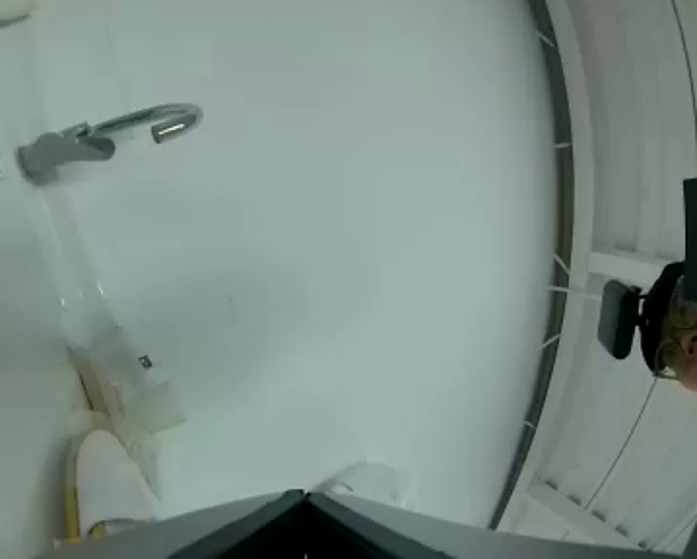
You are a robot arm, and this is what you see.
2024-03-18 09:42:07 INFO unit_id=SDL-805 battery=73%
Camera distance of the spot @ [121, 396]? 33.8 cm
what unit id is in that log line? SDL-805
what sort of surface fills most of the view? a smooth, plain white surface
Of the two, the spot at [348, 356] and the metal tap @ [101, 142], which one is farther back? the spot at [348, 356]
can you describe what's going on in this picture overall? a pale, smooth surface fills most of the view, with a metal tap at the upper left and some clear and white items at the lower left. at the right edge, part of a person's head with glasses and a dark device shows against a light ceiling. dark, angular parts, probably the gripper, poke in at the bottom.
how far away is the spot @ [121, 396] from the metal tap @ [101, 142] 36.2 cm
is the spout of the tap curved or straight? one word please curved
How much distance lies between the spot at [131, 103] and the spot at [327, 303], point to point? 53.4 cm
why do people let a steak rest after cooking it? so it keeps more of its juices
